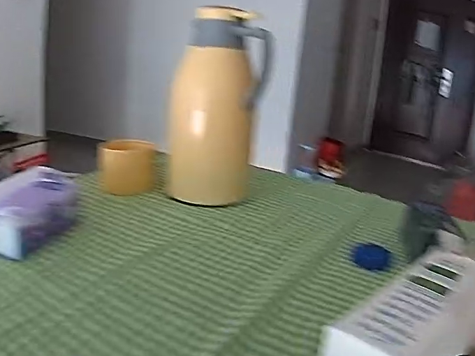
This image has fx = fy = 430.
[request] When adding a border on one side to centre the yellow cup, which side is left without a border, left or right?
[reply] right
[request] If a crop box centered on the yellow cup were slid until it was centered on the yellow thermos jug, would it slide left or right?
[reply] right
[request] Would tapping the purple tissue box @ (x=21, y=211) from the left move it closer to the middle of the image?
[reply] yes
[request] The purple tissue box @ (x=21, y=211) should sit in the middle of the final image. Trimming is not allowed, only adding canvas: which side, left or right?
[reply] left
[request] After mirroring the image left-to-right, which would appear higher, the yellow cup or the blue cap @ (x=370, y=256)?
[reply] the yellow cup
